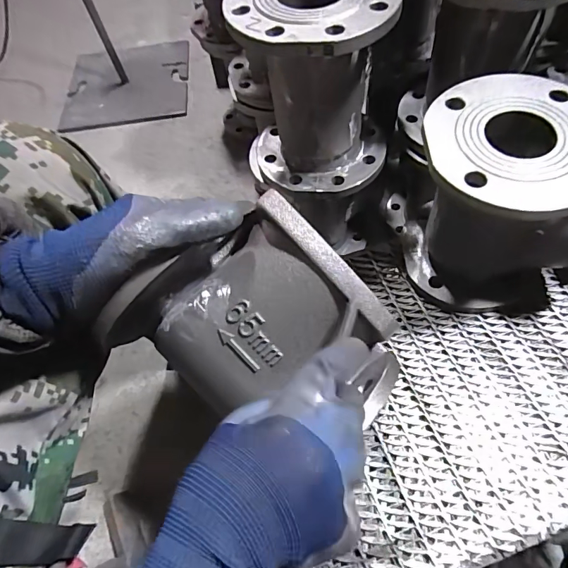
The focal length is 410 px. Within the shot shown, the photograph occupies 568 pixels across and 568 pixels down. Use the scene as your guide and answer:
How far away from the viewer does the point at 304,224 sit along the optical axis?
0.302 m

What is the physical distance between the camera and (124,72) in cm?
123.7

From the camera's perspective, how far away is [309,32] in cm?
43.7

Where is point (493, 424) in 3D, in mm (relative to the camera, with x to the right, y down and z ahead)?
(232, 156, 434)

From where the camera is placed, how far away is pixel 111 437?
687 mm

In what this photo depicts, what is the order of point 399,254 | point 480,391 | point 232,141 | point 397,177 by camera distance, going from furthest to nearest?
1. point 232,141
2. point 397,177
3. point 399,254
4. point 480,391

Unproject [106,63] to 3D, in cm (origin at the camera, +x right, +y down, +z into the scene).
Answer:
(-49.8, -61.8, 124.8)

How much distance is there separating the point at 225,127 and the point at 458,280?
78.3 centimetres

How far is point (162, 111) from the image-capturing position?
1.136 m

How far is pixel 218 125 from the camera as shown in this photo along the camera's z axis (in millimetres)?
1097

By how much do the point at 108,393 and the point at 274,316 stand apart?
535 mm

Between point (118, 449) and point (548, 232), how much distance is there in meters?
0.684

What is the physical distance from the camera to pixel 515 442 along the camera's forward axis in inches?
16.54

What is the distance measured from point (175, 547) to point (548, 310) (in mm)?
497

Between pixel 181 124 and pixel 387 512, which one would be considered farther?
pixel 181 124

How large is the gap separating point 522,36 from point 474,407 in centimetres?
44.0

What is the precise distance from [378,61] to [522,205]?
0.563m

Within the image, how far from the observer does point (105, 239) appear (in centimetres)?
27.6

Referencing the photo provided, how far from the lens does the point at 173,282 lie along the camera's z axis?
340mm

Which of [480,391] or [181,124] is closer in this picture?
[480,391]

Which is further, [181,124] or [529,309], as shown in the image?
[181,124]

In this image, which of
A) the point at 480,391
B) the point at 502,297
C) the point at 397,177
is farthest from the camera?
the point at 397,177

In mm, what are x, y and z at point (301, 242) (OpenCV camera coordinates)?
(14, -30, 302)
